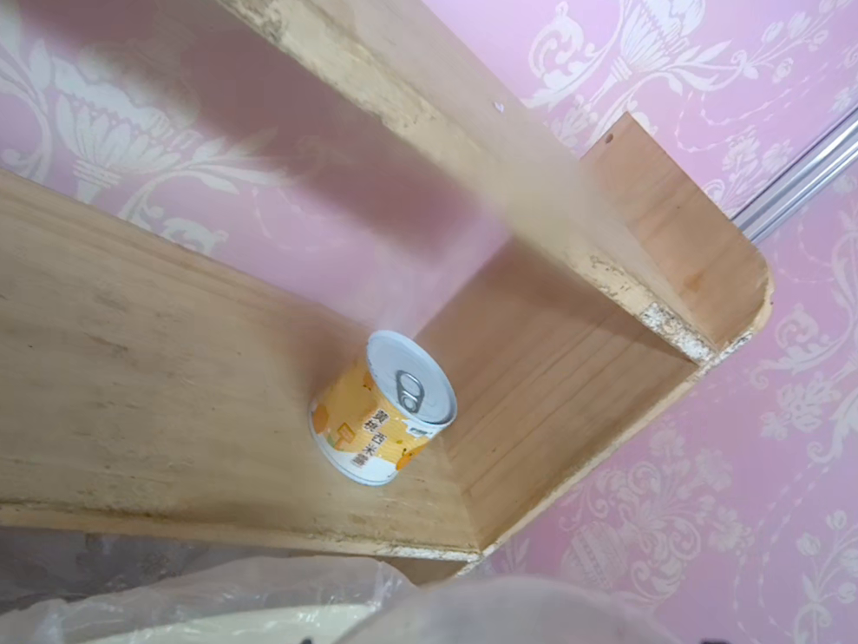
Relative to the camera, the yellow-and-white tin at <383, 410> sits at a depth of 35 cm.
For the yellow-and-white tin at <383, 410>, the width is 9 cm.
